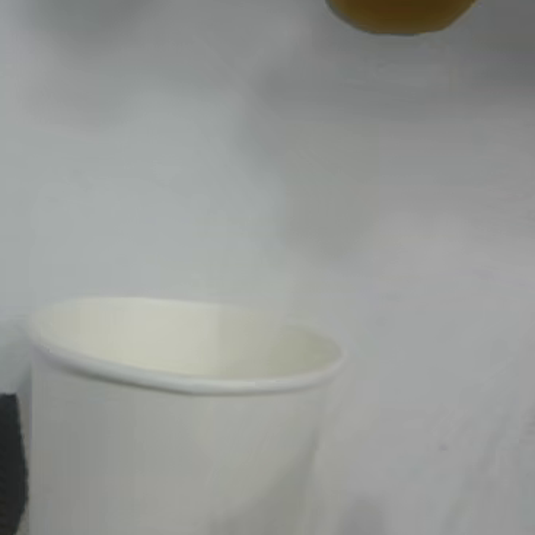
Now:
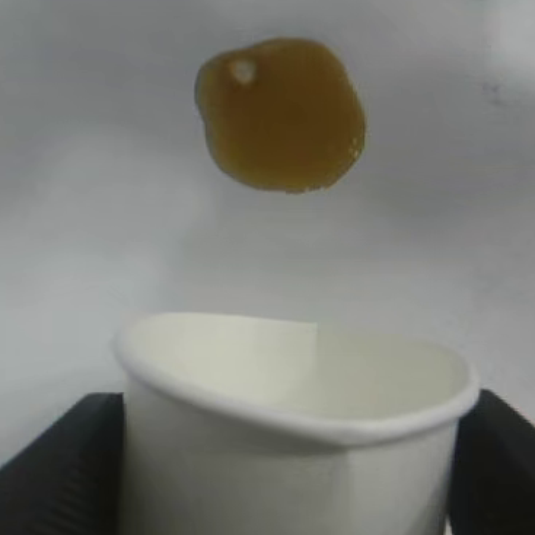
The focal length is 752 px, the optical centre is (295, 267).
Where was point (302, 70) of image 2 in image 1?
out of view
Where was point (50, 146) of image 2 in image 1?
out of view
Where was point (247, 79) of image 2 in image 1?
out of view
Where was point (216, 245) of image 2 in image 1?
[323, 91]
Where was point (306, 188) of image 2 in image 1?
[418, 31]
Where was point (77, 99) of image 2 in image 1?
out of view
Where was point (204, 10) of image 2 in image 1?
out of view
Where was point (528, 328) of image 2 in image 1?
out of view
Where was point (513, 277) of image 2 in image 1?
out of view
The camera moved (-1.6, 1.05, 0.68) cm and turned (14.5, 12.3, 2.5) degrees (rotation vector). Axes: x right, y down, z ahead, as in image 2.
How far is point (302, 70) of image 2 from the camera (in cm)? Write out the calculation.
Match in image 1: out of view, so can't triangulate
Depth by eye ~ 20.1 cm
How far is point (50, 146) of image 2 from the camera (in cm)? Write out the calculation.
Match in image 1: out of view, so can't triangulate
Depth by eye ~ 18.7 cm
